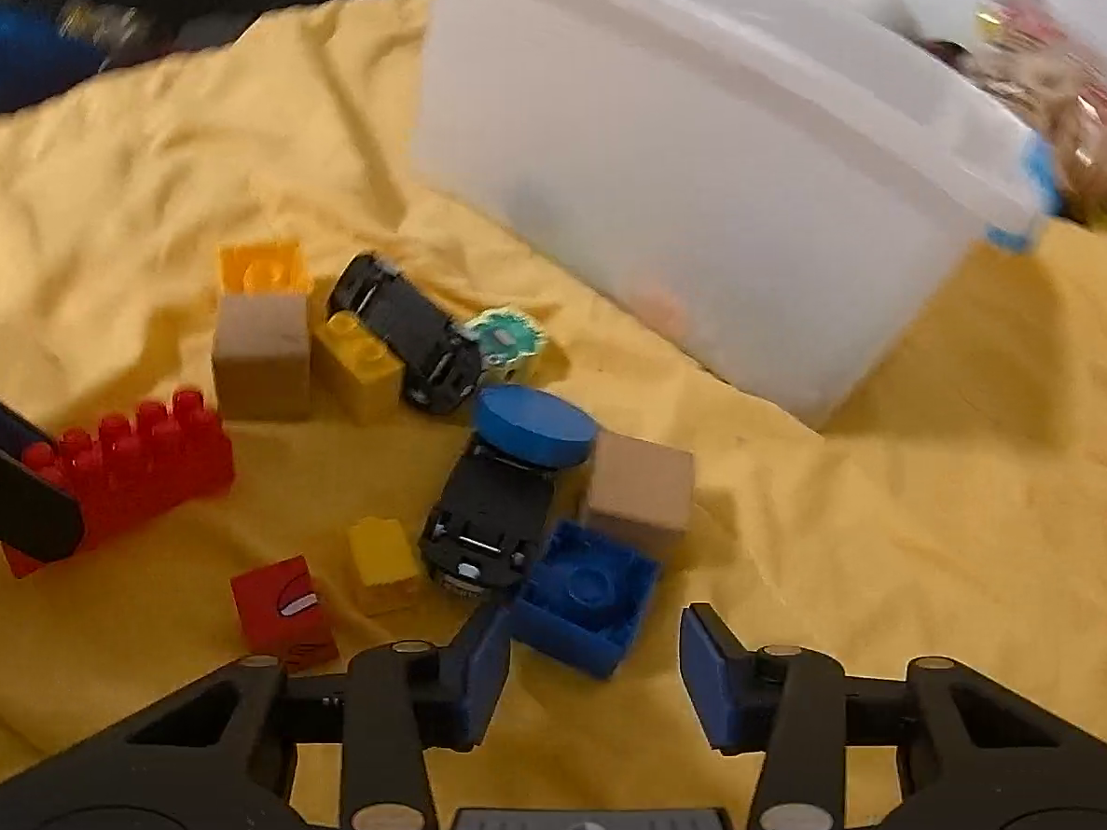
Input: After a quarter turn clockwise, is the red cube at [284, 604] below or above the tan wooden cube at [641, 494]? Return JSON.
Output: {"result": "above"}
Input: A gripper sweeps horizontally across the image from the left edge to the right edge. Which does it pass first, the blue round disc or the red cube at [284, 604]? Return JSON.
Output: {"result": "the red cube"}
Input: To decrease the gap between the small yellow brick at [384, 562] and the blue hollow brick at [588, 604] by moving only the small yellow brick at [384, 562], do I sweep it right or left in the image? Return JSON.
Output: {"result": "right"}
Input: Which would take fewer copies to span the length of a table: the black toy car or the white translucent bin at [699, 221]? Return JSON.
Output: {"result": "the white translucent bin"}
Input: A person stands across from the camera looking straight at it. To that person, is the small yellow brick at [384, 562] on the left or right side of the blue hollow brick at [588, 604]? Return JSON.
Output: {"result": "right"}
